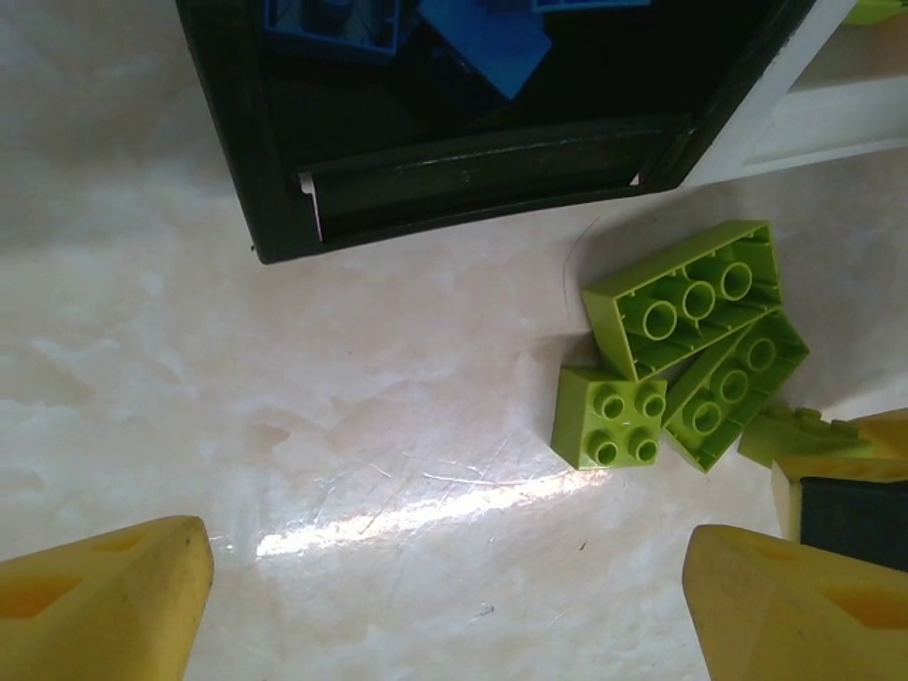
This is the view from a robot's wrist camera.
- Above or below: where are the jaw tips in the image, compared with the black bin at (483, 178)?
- In the image, the jaw tips are below the black bin at (483, 178).
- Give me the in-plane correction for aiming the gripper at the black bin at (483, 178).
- Correction is 0.8 cm to the right and 4.9 cm up.
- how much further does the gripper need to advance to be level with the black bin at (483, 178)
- 7.2 cm along the approach axis.
